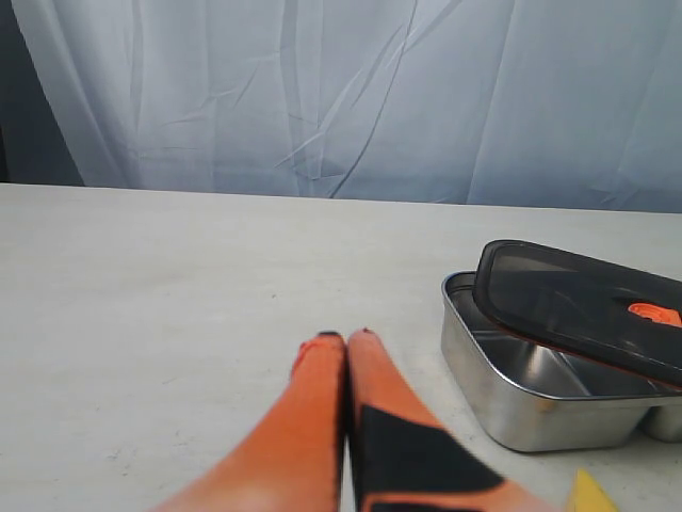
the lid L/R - Right.
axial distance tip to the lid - 7 inches.
